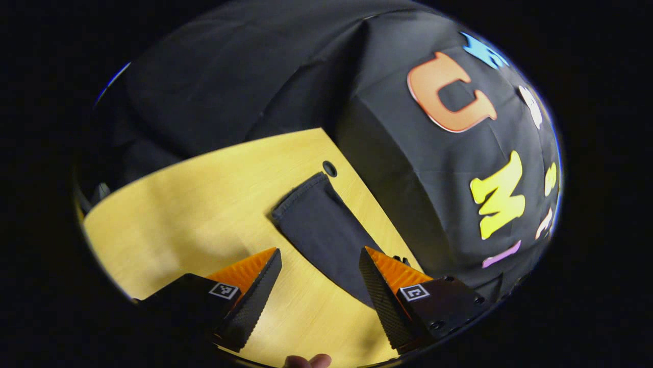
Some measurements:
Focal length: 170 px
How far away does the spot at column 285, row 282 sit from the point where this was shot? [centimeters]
Its depth is about 18.5 centimeters.
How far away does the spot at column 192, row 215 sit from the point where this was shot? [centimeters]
Its depth is about 14.5 centimeters.
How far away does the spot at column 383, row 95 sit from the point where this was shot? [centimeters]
Its depth is about 39.6 centimeters.
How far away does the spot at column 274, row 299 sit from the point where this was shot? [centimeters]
Its depth is about 15.6 centimeters.
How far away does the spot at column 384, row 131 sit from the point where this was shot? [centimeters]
Its depth is about 44.4 centimeters.
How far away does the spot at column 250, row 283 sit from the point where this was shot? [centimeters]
Its depth is about 8.0 centimeters.
